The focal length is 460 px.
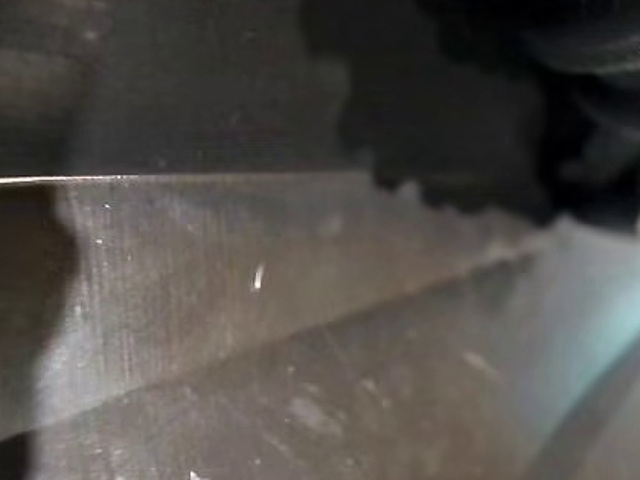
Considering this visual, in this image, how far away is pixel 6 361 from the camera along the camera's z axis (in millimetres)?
51

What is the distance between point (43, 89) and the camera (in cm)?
5.2

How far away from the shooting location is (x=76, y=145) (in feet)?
0.178

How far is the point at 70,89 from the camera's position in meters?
0.054
